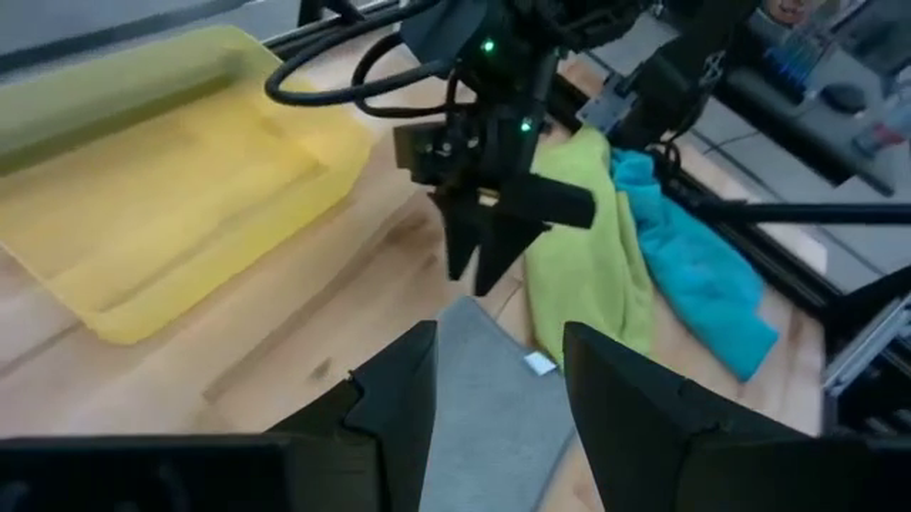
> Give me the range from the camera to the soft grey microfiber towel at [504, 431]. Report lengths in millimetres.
about 374 mm
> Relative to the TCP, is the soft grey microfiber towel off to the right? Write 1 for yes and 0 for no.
1
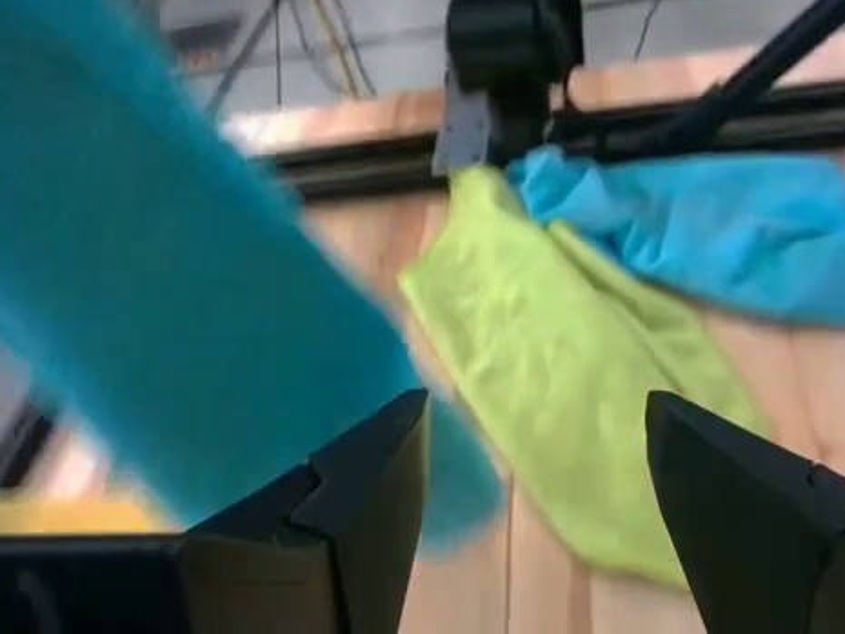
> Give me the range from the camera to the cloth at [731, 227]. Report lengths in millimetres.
about 425 mm
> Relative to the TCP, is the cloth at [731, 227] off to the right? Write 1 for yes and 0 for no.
1
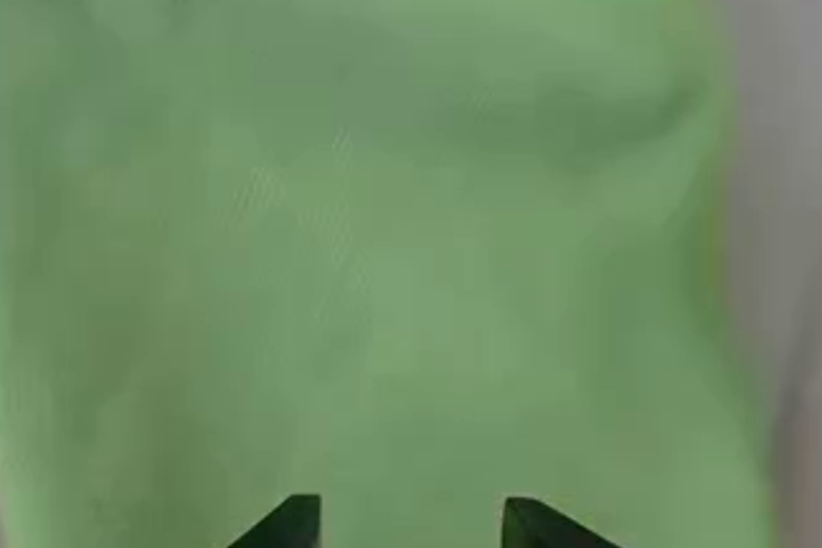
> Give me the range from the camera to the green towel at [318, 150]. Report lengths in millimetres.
about 148 mm
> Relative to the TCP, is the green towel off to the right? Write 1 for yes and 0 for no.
0
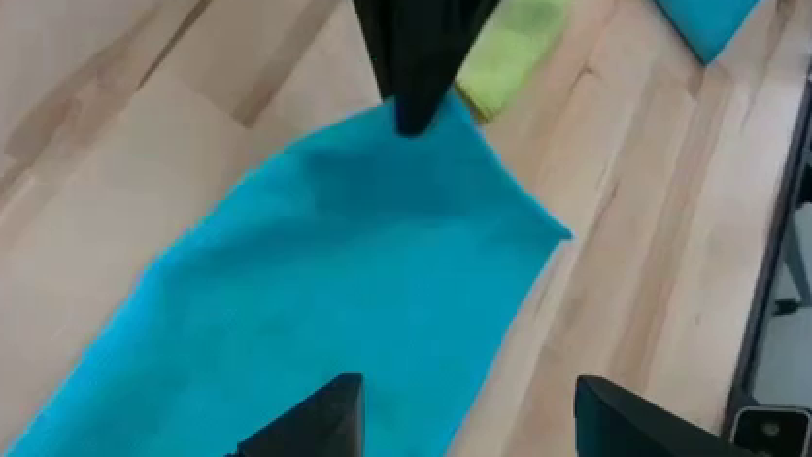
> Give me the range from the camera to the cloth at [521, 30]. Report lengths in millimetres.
about 343 mm
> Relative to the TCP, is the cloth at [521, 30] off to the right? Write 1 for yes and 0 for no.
1
